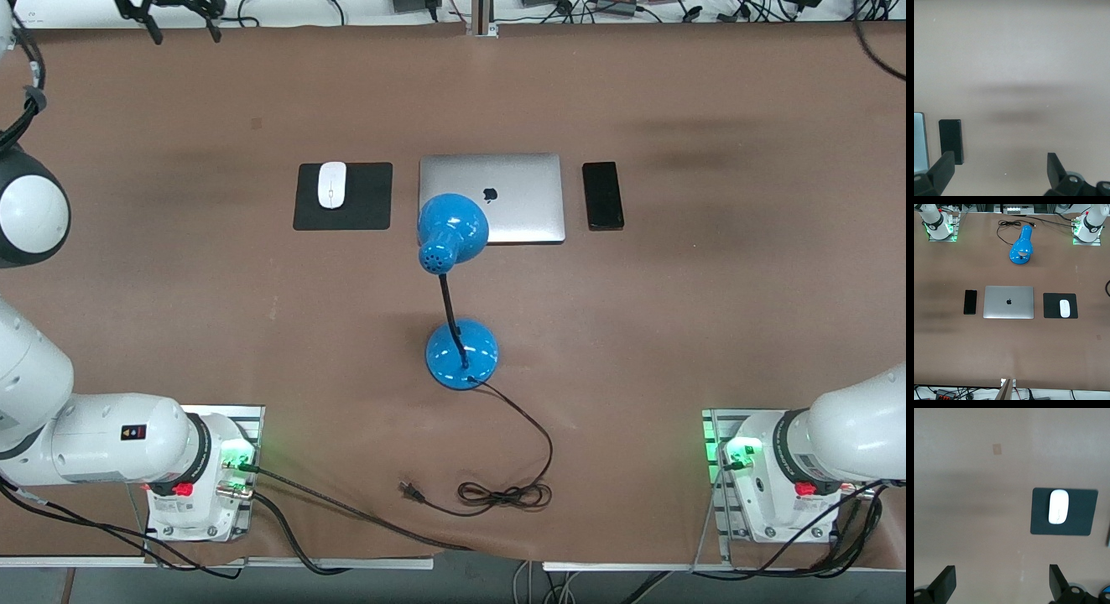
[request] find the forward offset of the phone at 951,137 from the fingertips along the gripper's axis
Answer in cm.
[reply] 35.5
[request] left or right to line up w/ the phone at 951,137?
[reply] left
